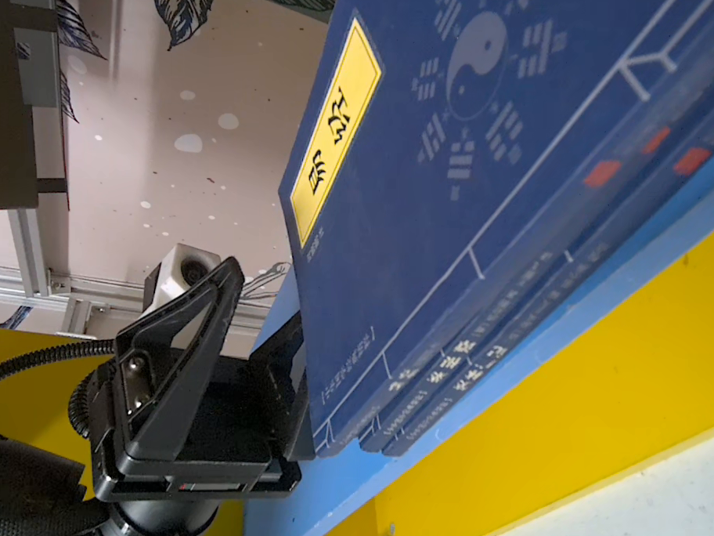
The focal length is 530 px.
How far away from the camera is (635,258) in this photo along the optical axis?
12.8cm

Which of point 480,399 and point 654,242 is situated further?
point 480,399

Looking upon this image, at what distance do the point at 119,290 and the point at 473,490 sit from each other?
680 millimetres

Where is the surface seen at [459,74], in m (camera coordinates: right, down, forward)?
(0.025, -0.045, 0.131)

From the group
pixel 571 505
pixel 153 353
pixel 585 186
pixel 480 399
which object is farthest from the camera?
pixel 571 505

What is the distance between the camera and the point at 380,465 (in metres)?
0.235

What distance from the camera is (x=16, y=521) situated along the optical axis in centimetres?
25.4

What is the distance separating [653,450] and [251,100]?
0.480 meters

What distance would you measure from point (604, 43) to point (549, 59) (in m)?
0.013

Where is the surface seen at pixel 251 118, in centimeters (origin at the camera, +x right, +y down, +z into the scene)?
(-11.8, -15.7, 59.2)

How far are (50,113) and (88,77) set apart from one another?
199 mm

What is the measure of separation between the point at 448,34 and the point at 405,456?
158mm

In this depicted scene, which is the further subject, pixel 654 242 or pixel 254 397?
pixel 254 397

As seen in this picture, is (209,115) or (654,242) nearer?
(654,242)

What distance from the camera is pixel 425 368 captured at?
16.3 cm

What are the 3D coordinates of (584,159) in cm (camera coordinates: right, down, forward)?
(4.2, -1.9, 9.8)

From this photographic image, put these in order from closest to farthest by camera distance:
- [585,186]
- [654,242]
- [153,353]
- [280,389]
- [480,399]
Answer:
[585,186] → [654,242] → [480,399] → [153,353] → [280,389]

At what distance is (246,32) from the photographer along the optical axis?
505 mm

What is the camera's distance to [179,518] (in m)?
0.256

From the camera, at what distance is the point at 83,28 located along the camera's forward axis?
49.5 cm

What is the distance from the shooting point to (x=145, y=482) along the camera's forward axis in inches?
9.11

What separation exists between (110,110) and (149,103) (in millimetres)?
48

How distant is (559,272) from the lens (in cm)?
13.2
